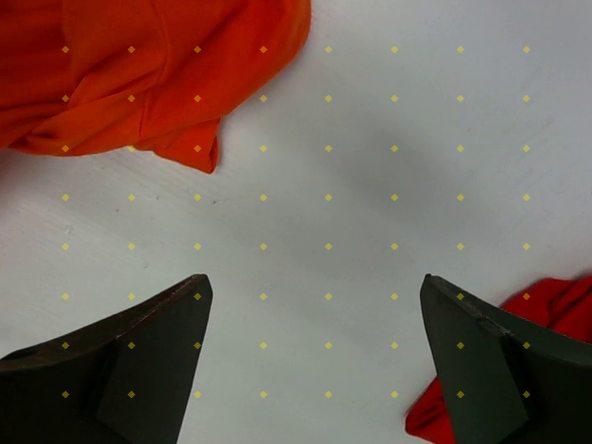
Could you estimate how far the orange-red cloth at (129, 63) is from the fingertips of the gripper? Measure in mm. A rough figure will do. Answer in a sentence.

Right now, the orange-red cloth at (129, 63) is 138 millimeters from the gripper tips.

